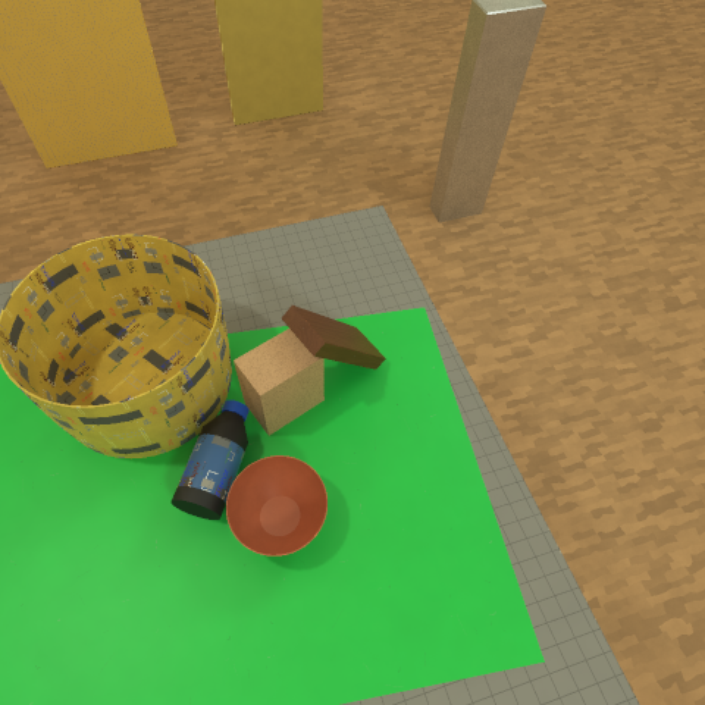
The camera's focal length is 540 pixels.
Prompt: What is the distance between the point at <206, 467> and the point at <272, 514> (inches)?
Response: 3.5

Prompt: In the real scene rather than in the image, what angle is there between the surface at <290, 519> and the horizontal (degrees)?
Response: 1

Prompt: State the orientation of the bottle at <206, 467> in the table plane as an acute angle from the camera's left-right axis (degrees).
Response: 77

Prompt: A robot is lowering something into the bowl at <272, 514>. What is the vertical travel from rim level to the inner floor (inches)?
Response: 1.7

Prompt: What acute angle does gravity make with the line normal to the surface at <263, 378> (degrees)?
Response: 0

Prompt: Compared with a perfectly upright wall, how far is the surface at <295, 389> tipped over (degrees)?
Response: 0

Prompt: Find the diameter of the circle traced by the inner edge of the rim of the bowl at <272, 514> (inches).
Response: 4.0

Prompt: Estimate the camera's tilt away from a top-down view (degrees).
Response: 33

